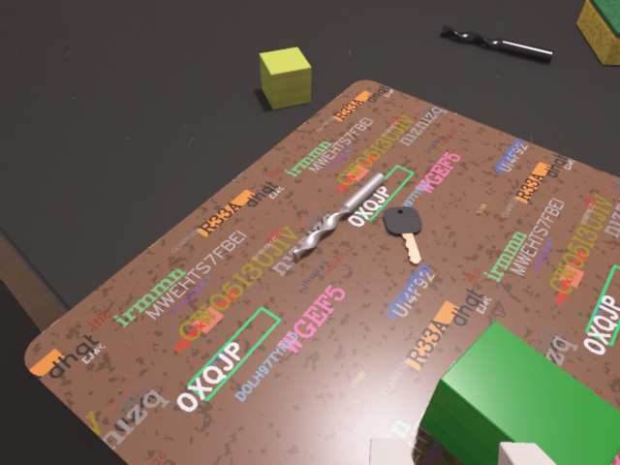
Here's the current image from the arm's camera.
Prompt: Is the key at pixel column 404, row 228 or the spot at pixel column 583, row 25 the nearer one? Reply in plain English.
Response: The key at pixel column 404, row 228 is the nearer one.

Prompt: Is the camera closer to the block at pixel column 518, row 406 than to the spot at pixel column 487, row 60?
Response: Yes

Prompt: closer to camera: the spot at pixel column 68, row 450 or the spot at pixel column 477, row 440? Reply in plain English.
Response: The spot at pixel column 477, row 440 is closer to the camera.

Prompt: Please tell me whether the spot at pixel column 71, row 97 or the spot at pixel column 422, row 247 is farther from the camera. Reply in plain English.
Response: That would be the spot at pixel column 71, row 97.

